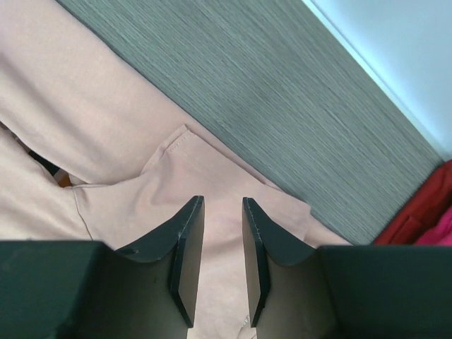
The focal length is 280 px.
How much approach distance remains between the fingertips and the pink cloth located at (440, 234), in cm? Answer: Approx. 3.9 centimetres
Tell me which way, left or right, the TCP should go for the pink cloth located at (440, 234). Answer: Right
